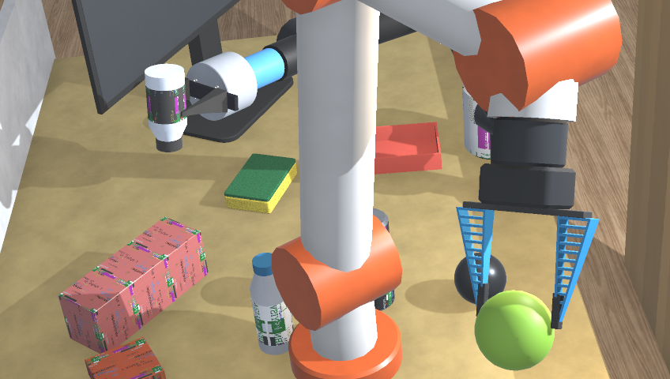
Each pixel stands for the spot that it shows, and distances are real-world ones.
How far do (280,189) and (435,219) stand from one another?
23.8 centimetres

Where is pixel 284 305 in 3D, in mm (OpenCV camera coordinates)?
(-61, 143, 1509)

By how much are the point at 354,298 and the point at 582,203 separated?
1.51m

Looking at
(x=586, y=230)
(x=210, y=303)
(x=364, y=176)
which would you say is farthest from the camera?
(x=210, y=303)

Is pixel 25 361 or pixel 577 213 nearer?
pixel 577 213

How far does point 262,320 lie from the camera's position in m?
1.51

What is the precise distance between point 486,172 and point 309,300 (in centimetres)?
33.8

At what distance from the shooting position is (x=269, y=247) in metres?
1.73

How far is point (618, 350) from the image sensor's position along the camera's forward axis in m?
2.41

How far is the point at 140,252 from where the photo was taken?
1.62 m

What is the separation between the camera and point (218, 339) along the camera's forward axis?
1.58 meters

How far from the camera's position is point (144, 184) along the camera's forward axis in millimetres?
1891

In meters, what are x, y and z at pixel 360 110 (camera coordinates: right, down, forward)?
(0.026, -0.080, 1.242)

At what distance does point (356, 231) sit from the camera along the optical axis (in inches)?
53.38

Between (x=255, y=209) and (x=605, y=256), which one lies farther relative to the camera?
(x=605, y=256)

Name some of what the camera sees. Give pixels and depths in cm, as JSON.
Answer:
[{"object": "tray", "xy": [407, 148], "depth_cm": 190.3}, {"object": "bottle", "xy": [269, 309], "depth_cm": 150.0}]

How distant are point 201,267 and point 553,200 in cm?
68.8

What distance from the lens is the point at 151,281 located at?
62.90 inches
